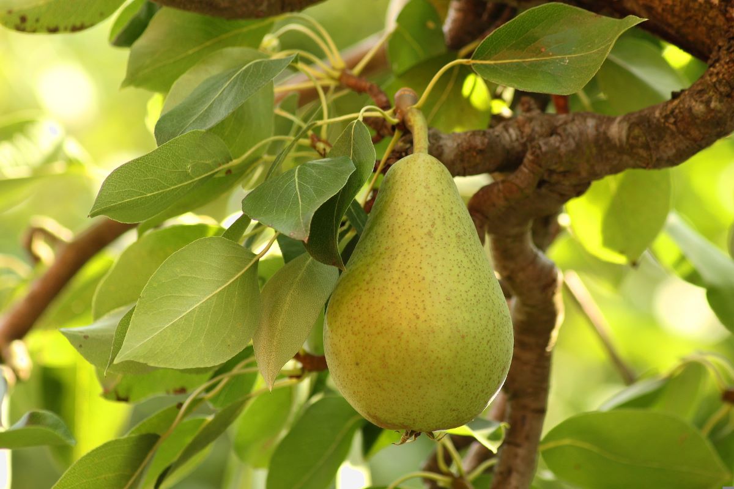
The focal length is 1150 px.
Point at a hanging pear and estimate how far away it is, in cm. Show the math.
Pixel: (418, 307)
Opposite edges: (416, 109), (418, 430)
Apparent span = √((418 - 416)² + (430 - 109)²) = 321 px
Actual span ≈ 10.8 cm
Depth = focal length · actual span / apparent span = 1150 · 10.8 / 321 = 38.7 cm
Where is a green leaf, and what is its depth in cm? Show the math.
Pixel: (184, 44)
Opposite edges: (128, 65), (271, 19)
Apparent span = √((271 - 128)² + (65 - 19)²) = 150 px
Actual span ≈ 6.7 cm
Depth = focal length · actual span / apparent span = 1150 · 6.7 / 150 = 51.4 cm
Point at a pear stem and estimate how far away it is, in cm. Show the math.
Pixel: (412, 118)
Opposite edges: (401, 88), (425, 153)
Apparent span = √((425 - 401)² + (153 - 88)²) = 69 px
Actual span ≈ 2.6 cm
Depth = focal length · actual span / apparent span = 1150 · 2.6 / 69 = 43.3 cm
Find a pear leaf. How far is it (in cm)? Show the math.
Pixel: (290, 311)
Opposite edges: (263, 377), (314, 260)
Apparent span = √((314 - 263)² + (377 - 260)²) = 128 px
Actual span ≈ 4.5 cm
Depth = focal length · actual span / apparent span = 1150 · 4.5 / 128 = 40.4 cm
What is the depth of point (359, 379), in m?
0.39
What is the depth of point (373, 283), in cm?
39.0
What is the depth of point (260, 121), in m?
0.47
